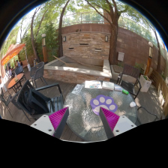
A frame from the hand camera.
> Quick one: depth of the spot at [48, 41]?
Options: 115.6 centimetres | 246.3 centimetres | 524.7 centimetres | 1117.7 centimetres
246.3 centimetres
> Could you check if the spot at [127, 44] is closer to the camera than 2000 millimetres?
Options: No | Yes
No
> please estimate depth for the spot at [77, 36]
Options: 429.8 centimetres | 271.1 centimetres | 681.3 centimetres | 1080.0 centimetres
271.1 centimetres
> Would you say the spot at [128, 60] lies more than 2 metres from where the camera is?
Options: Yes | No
Yes
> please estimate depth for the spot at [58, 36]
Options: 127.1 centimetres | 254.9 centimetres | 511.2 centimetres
254.9 centimetres
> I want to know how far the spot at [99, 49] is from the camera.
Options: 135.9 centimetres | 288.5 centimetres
288.5 centimetres
